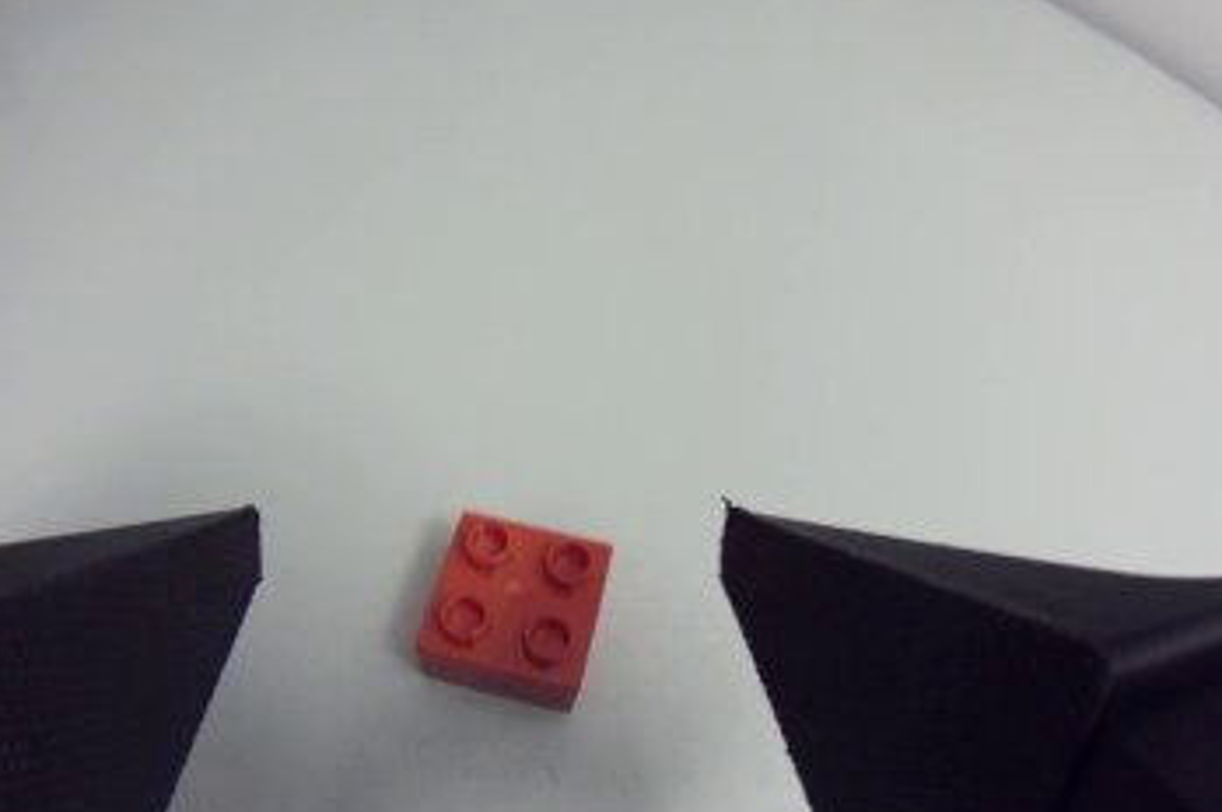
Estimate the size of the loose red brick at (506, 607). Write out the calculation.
Physical size ≈ 3.2 cm
Edge pixels: (431, 588), (594, 629)
Size in the image = √((594 - 431)² + (629 - 588)²) = 168 px
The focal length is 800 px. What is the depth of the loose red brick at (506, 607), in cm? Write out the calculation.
Distance from the camera = focal length · physical size / size in the image = 800 · 3.2 / 168 = 15.2 cm
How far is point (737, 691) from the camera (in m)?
0.149
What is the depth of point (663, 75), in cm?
30.5
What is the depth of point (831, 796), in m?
0.076
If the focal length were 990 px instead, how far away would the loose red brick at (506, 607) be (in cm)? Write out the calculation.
Distance from the camera = focal length · physical size / size in the image = 990 · 3.2 / 168 = 18.9 cm
